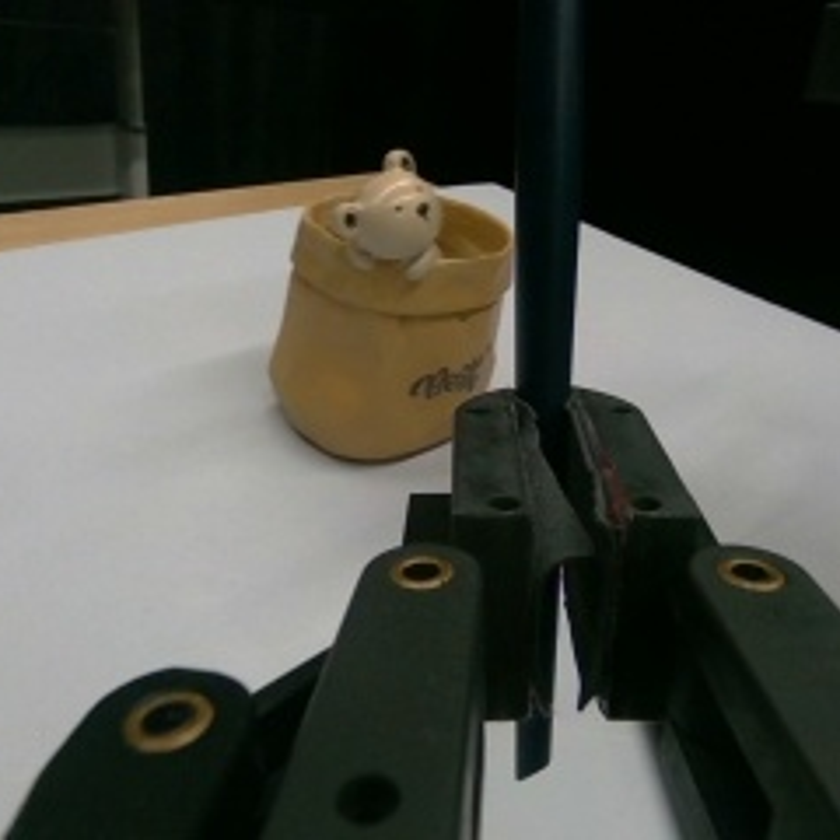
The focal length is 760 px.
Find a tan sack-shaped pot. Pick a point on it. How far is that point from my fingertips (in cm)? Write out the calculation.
Where the fingertips would meet: at (530, 471), depth ~ 11.4 cm
Tan sack-shaped pot: at (386, 344), depth ~ 25.0 cm
Forward = object depth - fingertip depth = 25.0 - 11.4 = 13.6 cm
Right of the fingertips ~ -3.6 cm
Down from the fingertips ~ -3.2 cm
Total distance = sqrt(forward**2 + right**2 + down**2) = sqrt(13.6**2 + (-3.6)**2 + (-3.2)**2) = 14.4 cm
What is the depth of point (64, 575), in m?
0.210
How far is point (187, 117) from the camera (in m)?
1.832
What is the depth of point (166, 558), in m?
0.223
